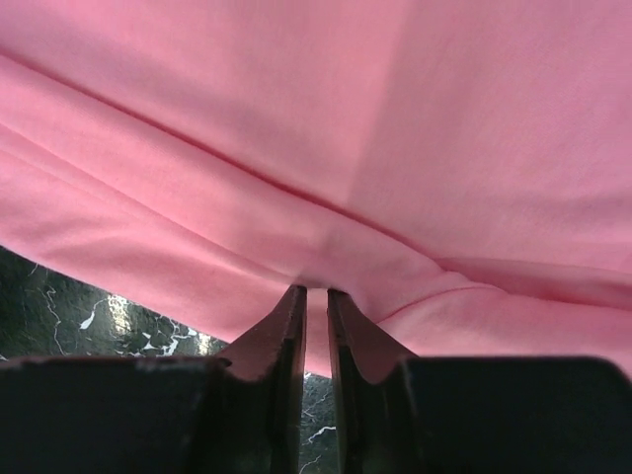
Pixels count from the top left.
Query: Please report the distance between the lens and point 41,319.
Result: Depth: 20.5 centimetres.
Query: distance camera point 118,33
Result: 11.2 centimetres.
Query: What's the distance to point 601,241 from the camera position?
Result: Looks like 12.9 centimetres.
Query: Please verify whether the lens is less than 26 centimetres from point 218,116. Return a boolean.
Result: true
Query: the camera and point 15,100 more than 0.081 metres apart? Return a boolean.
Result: true
